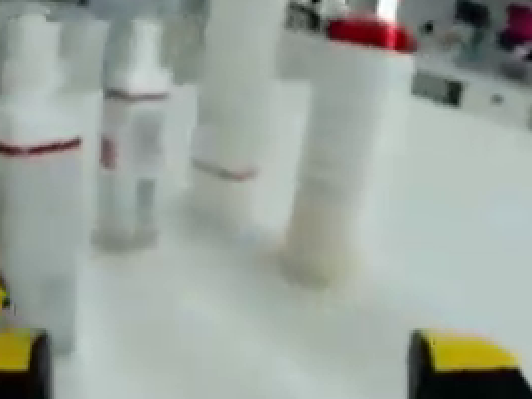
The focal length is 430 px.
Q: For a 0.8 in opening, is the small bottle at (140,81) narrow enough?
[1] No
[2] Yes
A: 1
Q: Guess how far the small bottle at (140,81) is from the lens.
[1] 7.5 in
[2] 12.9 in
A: 1
